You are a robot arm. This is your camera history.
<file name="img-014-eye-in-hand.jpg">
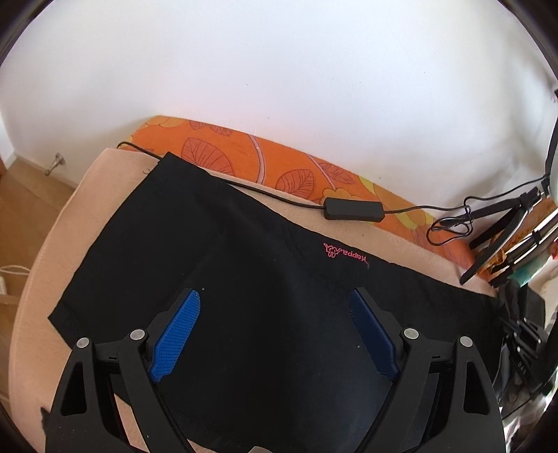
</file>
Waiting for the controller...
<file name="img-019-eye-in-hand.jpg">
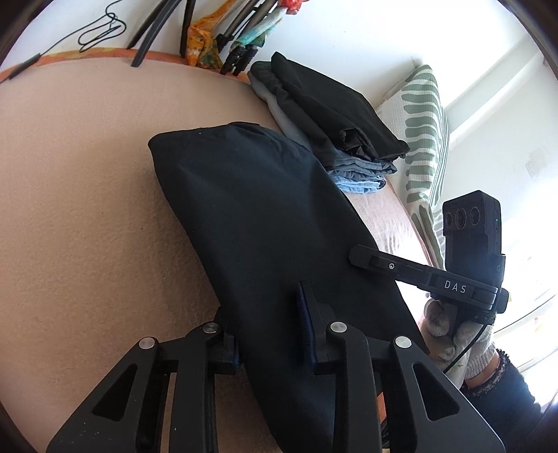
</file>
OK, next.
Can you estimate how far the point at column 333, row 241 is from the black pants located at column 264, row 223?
6.0 cm
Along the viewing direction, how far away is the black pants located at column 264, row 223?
13.6 cm
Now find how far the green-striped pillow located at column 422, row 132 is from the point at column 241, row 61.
57.0 cm
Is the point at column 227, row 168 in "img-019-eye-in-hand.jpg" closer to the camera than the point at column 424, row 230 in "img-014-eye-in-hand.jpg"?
yes
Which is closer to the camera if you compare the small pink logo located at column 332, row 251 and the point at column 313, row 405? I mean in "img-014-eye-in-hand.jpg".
the point at column 313, row 405
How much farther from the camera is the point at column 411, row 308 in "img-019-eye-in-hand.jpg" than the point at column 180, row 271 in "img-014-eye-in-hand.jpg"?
13.4 cm
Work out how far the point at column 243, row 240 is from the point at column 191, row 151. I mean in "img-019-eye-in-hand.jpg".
7.3 cm
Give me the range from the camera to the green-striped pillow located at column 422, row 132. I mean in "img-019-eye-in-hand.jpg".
51.0 cm
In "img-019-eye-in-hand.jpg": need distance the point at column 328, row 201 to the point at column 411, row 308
25.3 cm
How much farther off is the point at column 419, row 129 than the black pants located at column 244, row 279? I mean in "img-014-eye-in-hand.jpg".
4.0 cm
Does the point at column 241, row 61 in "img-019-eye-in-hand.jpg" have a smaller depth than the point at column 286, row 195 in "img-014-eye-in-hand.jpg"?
no
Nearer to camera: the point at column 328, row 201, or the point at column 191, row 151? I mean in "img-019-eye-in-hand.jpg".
the point at column 191, row 151
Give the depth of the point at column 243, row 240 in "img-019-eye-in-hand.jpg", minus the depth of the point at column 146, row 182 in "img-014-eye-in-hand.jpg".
-5.3 cm
